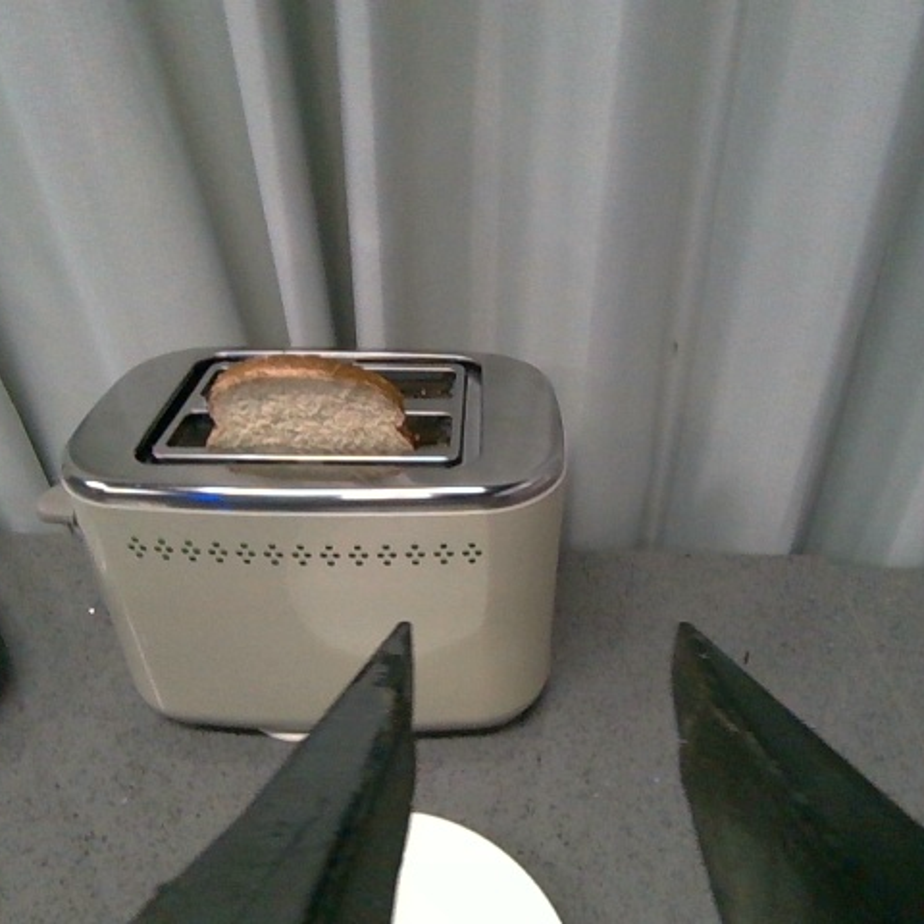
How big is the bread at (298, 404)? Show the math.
True size ≈ 9.3 cm
Edges: (208, 402), (403, 407)
Size in the image = √((403 − 208)² + (407 − 402)²) = 195 px
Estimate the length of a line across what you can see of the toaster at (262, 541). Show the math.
True size ≈ 23.6 cm
Edges: (85, 541), (559, 541)
Size in the image = 559 − 85 = 474 px
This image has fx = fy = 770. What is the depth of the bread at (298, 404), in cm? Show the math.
Depth = focal length × true size / size in the image = 770 × 9.3 / 195 = 36.7 cm
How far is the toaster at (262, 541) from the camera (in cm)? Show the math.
Depth = focal length × true size / size in the image = 770 × 23.6 / 474 = 38.3 cm
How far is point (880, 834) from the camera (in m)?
0.07
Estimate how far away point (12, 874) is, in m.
0.38
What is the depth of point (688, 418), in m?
0.59
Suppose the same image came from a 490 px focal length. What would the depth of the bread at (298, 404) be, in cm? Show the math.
Depth = focal length × true size / size in the image = 490 × 9.3 / 195 = 23.4 cm
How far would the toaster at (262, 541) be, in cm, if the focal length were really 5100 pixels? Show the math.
Depth = focal length × true size / size in the image = 5100 × 23.6 / 474 = 253.9 cm
